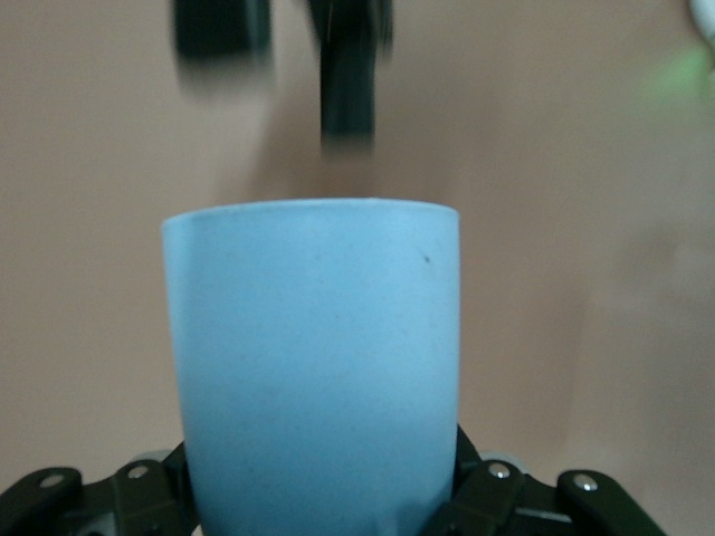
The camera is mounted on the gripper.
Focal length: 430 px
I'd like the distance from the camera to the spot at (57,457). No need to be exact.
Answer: 41cm.
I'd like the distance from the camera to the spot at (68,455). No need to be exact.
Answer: 41cm.
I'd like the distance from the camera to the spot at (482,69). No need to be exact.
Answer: 50cm.
